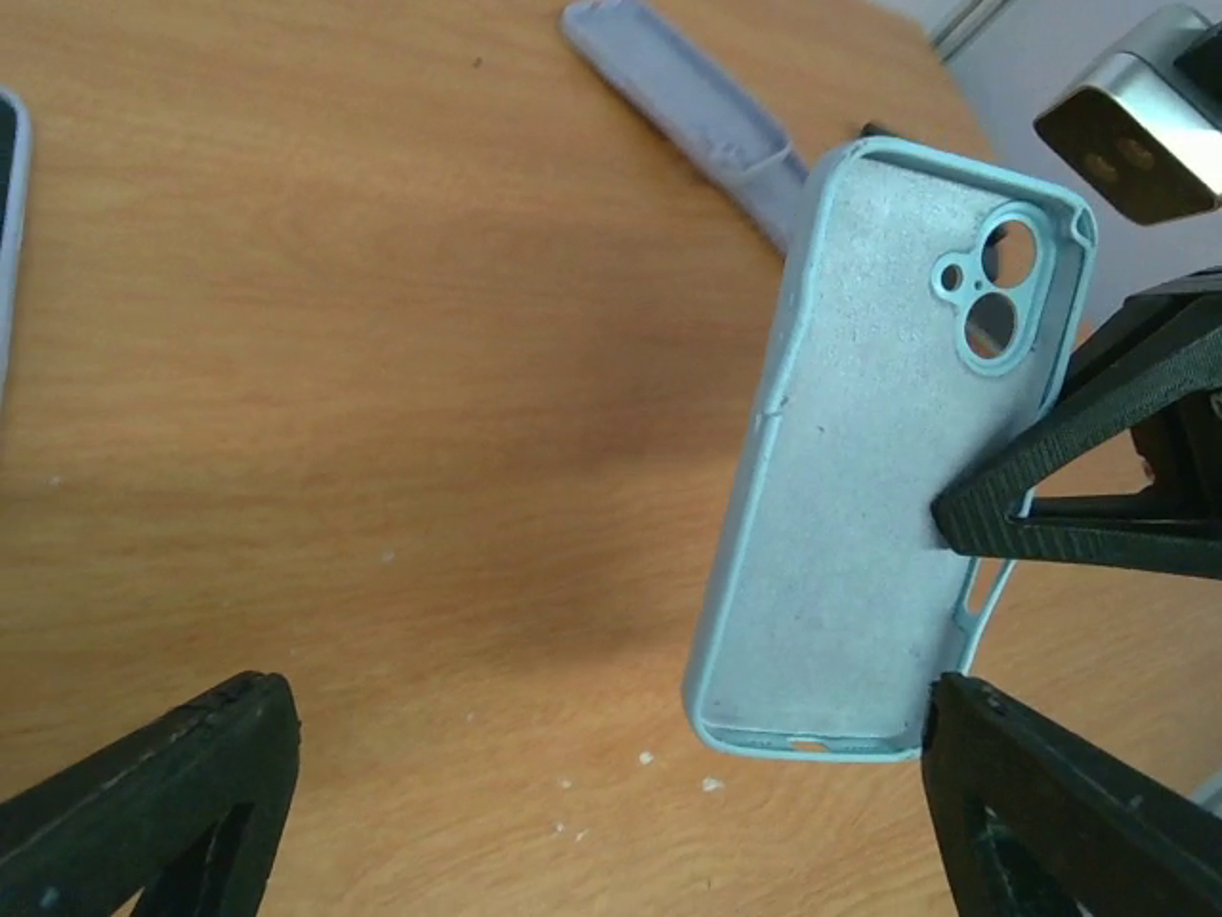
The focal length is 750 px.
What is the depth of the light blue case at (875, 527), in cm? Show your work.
True size ~ 15.0 cm
Opposite edges: (820, 759), (963, 159)
Apparent size = sqrt((963 - 820)**2 + (759 - 159)**2) = 617 px
Depth = focal length * true size / apparent size = 750 * 15.0 / 617 = 18.2 cm
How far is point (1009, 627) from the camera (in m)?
0.412
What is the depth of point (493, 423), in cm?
30.2
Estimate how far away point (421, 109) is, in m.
0.359
